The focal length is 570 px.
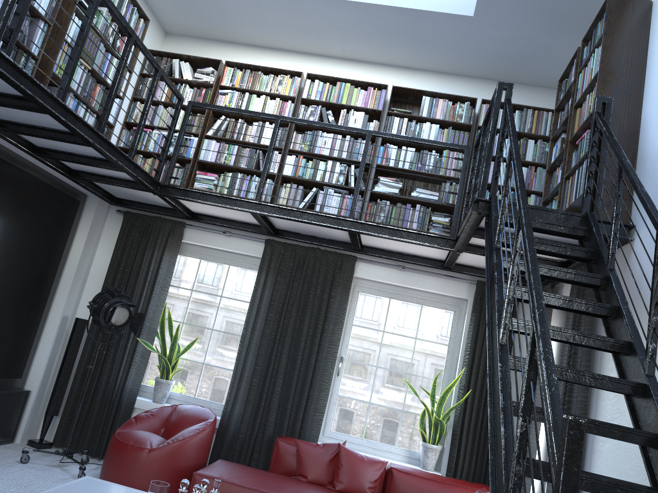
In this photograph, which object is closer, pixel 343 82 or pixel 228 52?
pixel 343 82

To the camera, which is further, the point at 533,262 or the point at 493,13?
the point at 493,13

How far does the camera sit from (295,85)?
5.93 metres

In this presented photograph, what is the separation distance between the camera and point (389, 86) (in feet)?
20.0

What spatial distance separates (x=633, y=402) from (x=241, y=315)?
4.07 metres

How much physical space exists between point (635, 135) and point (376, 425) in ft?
11.1

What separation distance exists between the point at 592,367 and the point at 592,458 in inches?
22.5

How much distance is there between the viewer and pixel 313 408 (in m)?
5.22

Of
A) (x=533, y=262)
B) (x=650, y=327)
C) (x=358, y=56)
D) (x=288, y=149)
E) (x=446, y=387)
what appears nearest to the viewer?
(x=533, y=262)

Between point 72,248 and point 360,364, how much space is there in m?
3.10

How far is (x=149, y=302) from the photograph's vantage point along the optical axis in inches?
224

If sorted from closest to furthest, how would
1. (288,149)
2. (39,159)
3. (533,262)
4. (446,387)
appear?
(533,262), (39,159), (446,387), (288,149)

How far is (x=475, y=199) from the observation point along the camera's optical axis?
355 cm

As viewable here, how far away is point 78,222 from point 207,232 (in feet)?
4.23

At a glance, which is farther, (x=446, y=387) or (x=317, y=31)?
(x=317, y=31)

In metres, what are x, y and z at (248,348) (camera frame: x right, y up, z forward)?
(-0.77, -1.20, 5.43)

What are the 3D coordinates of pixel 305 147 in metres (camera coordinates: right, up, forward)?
(-0.24, 0.76, 5.73)

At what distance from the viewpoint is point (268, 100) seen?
5.92m

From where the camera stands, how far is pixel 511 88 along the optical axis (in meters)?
3.74

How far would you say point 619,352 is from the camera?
2522mm

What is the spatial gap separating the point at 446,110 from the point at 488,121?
1.47 meters

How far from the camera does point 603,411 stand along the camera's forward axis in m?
3.36

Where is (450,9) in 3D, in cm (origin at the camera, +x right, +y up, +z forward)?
(109, 192, 508)
